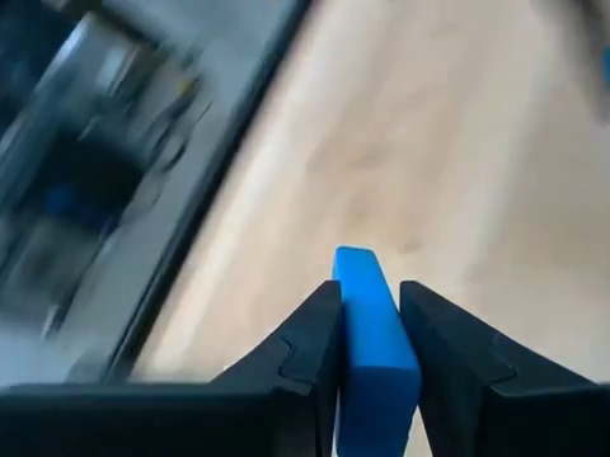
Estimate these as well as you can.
Operator: how much further is the spot at pixel <158, 225> than the blue bar at <366, 333> from the cam
Robot: 2.08 meters
Operator: At what distance from the camera does the spot at pixel <120, 278> appear?
Robot: 2.16 meters
Operator: Is the spot at pixel <524, 113> or the spot at pixel <26, 158> the nearer one?
Robot: the spot at pixel <524, 113>
Operator: What's nearer the camera in this picture, the spot at pixel <115, 253> or the spot at pixel <493, 293>?
Robot: the spot at pixel <493, 293>
Operator: How far away from the viewer does the spot at pixel <38, 226> sit?
Robot: 2.28 meters
